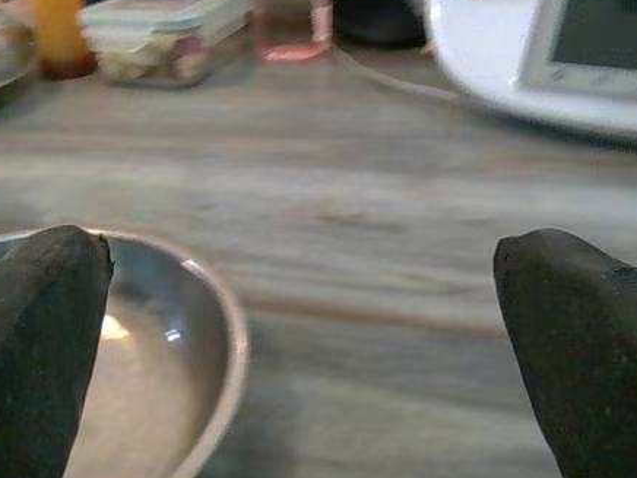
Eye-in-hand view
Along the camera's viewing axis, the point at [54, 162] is 37.4cm out.
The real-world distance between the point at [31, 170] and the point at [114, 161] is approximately 5.3cm.
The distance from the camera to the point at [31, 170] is 36.6cm.
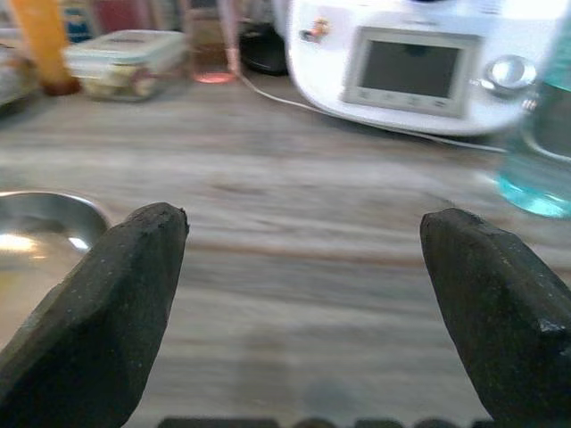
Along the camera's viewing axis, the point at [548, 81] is 24.3cm out.
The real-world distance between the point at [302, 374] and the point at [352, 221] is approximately 12.6cm.
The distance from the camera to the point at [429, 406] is 16.1cm.
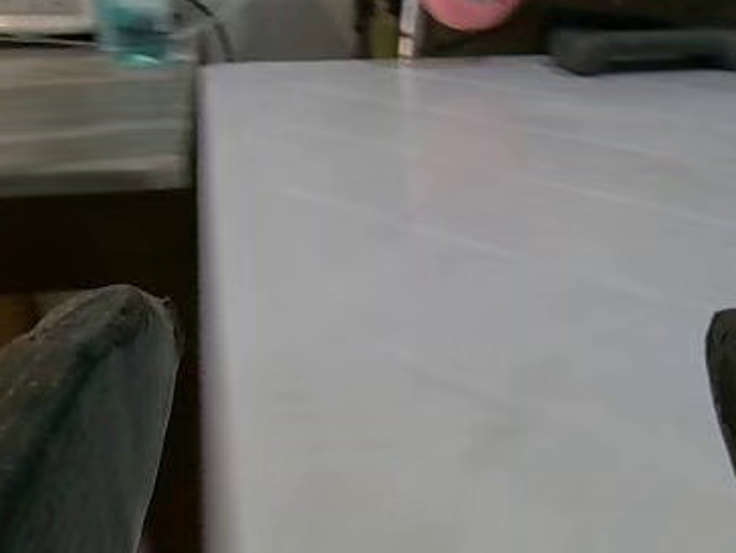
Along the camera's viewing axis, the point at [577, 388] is 27.6cm out.
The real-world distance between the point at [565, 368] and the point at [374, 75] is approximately 52.1cm.
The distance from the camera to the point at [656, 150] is 53.7cm.
